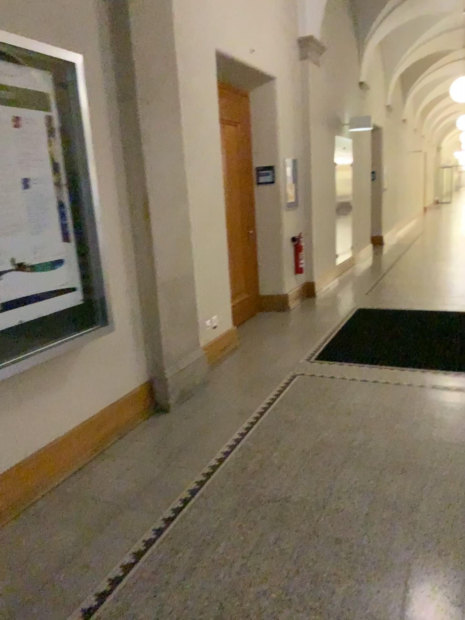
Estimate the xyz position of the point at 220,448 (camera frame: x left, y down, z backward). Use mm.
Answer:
(65, 845, -2990)

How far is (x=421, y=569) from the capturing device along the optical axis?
1.99 metres

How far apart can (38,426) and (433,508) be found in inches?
77.5

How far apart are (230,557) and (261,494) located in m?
0.46

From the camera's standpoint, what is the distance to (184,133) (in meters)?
3.95

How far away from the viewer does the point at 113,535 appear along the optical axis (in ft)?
7.46

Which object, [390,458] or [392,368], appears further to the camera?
[392,368]

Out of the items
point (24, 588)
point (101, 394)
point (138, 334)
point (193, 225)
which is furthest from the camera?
point (193, 225)

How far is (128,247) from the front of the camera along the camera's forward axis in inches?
131

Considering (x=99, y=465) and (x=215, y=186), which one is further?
(x=215, y=186)

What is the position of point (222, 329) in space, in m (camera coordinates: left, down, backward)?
(0.08, 0.24, -4.64)

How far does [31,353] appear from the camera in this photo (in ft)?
8.09

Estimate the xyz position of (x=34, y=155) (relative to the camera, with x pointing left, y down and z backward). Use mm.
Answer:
(951, -713, -2467)

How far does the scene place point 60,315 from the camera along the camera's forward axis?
2689 millimetres

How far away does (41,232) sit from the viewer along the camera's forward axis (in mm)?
2543

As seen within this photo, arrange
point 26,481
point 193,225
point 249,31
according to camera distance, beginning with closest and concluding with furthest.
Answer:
point 26,481 → point 193,225 → point 249,31

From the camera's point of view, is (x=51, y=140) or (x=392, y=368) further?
(x=392, y=368)

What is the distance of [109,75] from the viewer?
3084mm

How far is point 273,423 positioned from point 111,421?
102 centimetres

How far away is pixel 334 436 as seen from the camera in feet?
10.1

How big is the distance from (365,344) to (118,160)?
2.90 meters

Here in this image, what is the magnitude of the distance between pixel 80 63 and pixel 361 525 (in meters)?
2.61

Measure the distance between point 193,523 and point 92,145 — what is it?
1989mm
